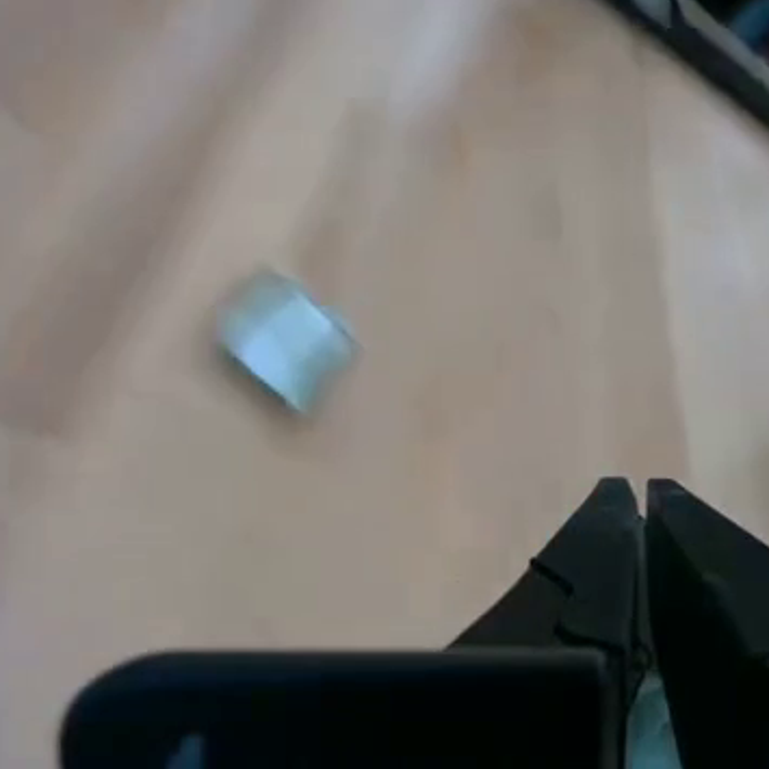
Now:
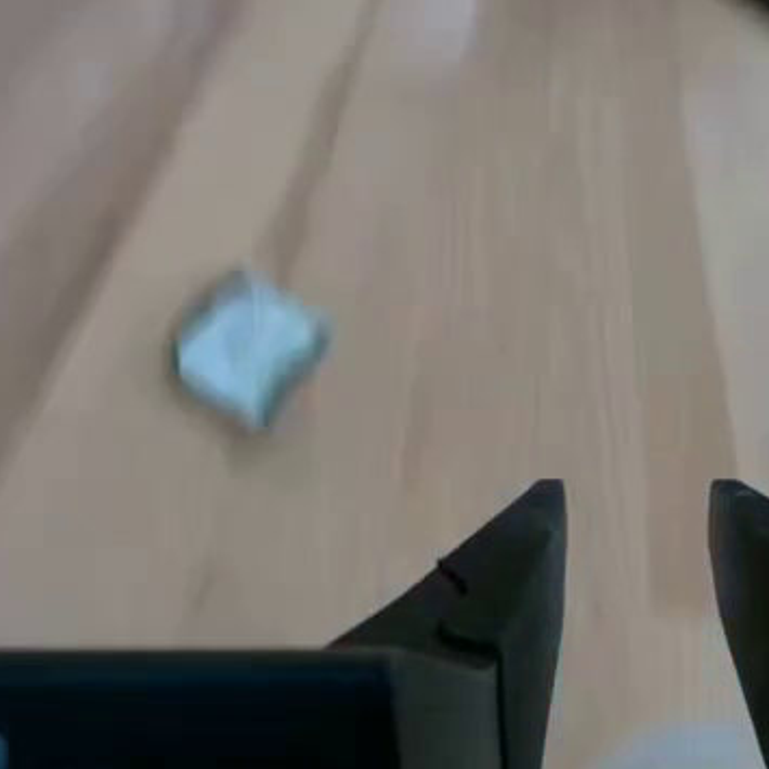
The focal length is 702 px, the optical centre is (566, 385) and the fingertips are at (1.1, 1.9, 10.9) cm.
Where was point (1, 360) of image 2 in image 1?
[75, 328]
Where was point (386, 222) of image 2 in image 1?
[398, 243]
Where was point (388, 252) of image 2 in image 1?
[401, 269]
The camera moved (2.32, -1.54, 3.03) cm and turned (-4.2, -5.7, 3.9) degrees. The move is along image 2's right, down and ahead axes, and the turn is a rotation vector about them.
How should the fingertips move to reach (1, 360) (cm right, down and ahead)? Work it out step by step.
Match in image 1: (75, 328)
Lens distortion: small
Without the rotation = (75, 328) rotated by (4.2, 5.7, -3.9) degrees = (165, 310)
Parallax in x = 165 - 1 = 164 px
Pixels from centre = 165 - 566 = -401 px
Depth = (focal length · move right - pixels from centre · move ahead) / parallax = (702 · 2.32 - (-401) · 3.03) / 164 = (1628.64 - (-1215.03)) / 164 = 2843.67 / 164 = 17.3 cm
Right of the camera ≈ -14.1 cm
Down from the camera ≈ -0.6 cm
Offset = (right, down, depth) - fingertips = (-14.1, -0.6, 17.3) - (1.1, 1.9, 10.9) = (-15.2, -2.5, 6.4) cm
If I closed now, would that point be between the fingertips? no
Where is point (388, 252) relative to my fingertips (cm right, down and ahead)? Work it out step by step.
Match in image 1: (401, 269)
Lens distortion: small
Without the rotation = (401, 269) rotated by (4.2, 5.7, -3.9) degrees = (462, 227)
Parallax in x = 462 - 388 = 74 px
Pixels from centre = 462 - 566 = -104 px
Depth = (focal length · move right - pixels from centre · move ahead) / parallax = (702 · 2.32 - (-104) · 3.03) / 74 = (1628.64 - (-315.12)) / 74 = 1943.76 / 74 = 26.3 cm
Right of the camera = (x - centre x) · depth / focal length = (388 - 566) · 26.3 / 702 = -6.7 cm
Down from the camera = (y - centre y) · depth / focal length = (252 - 385) · 26.3 / 702 = -5.0 cm
Offset = (right, down, depth) - fingertips = (-6.7, -5.0, 26.3) - (1.1, 1.9, 10.9) = (-7.8, -6.9, 15.4) cm
If I closed now, would that point be between the fingertips? no
